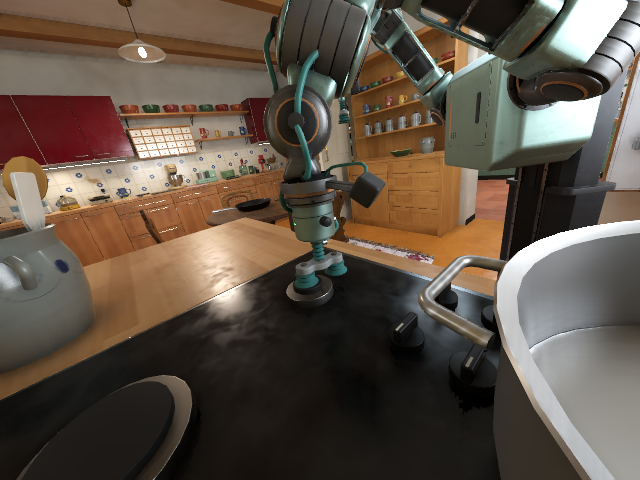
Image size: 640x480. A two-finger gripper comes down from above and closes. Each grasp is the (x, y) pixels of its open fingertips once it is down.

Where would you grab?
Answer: [[377, 335], [438, 342]]

